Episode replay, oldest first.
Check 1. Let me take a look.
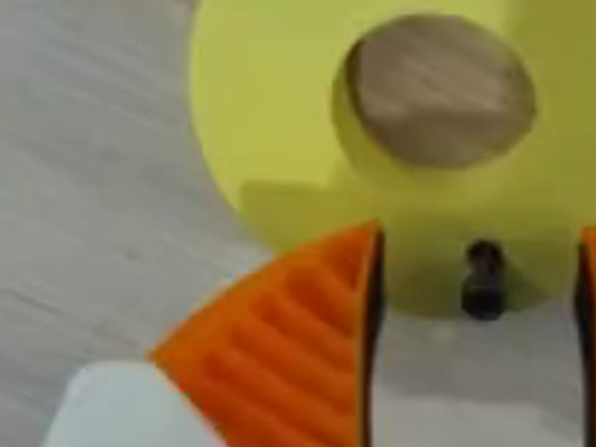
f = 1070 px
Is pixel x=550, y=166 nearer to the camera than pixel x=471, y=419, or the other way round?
Pixel x=550, y=166

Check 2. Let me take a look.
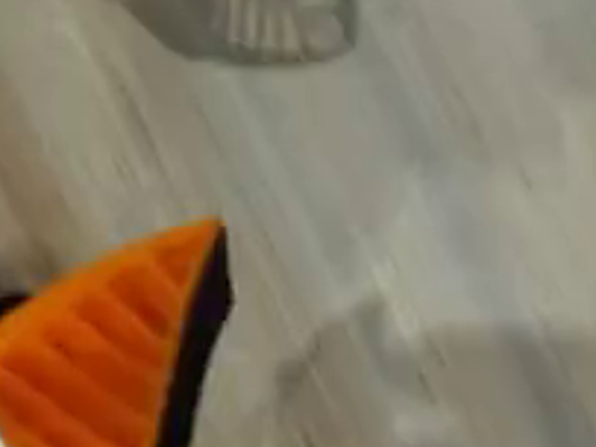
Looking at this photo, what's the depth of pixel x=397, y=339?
Approximately 42.7 cm

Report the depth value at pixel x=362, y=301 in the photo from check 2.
Approximately 43.0 cm

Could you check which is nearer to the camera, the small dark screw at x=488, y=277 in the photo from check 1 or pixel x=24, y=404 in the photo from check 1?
The small dark screw at x=488, y=277 in the photo from check 1

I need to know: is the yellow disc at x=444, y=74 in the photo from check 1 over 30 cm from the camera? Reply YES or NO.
NO

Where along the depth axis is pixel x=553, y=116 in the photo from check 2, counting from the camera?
Approximately 42.1 cm

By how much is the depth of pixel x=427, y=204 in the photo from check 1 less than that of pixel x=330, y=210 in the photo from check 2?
23.0 cm

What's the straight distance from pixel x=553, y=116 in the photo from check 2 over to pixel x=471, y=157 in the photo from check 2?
Approximately 3.7 cm

